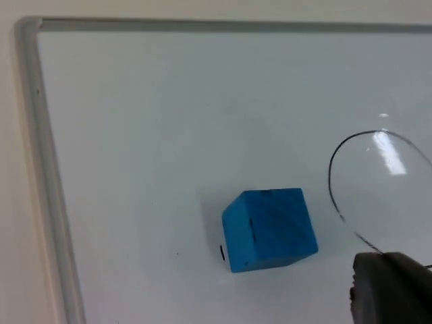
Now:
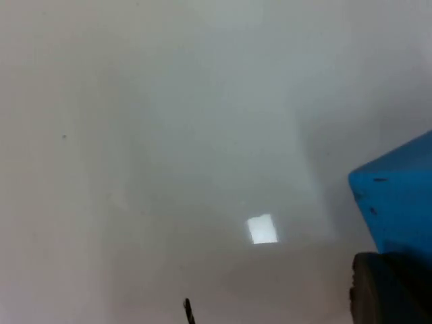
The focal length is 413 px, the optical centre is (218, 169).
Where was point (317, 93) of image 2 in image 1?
[265, 185]
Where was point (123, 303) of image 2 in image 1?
[197, 248]
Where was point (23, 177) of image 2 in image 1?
[165, 201]
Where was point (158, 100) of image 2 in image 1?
[210, 181]
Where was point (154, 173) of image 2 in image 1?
[208, 205]
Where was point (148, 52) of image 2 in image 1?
[207, 166]
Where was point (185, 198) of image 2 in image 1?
[219, 215]
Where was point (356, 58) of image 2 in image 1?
[278, 175]
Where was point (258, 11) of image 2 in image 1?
[244, 156]
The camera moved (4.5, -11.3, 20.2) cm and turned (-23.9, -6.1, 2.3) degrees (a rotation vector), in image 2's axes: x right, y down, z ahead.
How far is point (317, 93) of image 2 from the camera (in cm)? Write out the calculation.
Match in image 1: (265, 185)
Lens distortion: small
Without the rotation = (265, 185) rotated by (23.9, 6.1, -2.3) degrees = (313, 0)
Disparity in y = 0 − 93 = -93 px
Pixels from centre = 0 − 169 = -169 px
Depth = (focal length × move down − pixels from centre × move ahead) / disparity = (413 × (-11.3) − (-169) × 20.2) / (-93) = (-4666.9 − (-3413.8)) / (-93) = -1253.1 / (-93) = 13.5 cm
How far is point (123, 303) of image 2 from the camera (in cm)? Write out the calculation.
Match in image 1: (197, 248)
Lens distortion: small
Without the rotation = (197, 248) rotated by (23.9, 6.1, -2.3) degrees = (241, 73)
Disparity in y = 73 − 303 = -230 px
Pixels from centre = 73 − 169 = -96 px
Depth = (focal length × move down − pixels from centre × move ahead) / disparity = (413 × (-11.3) − (-96) × 20.2) / (-230) = (-4666.9 − (-1939.2)) / (-230) = -2727.7 / (-230) = 11.9 cm
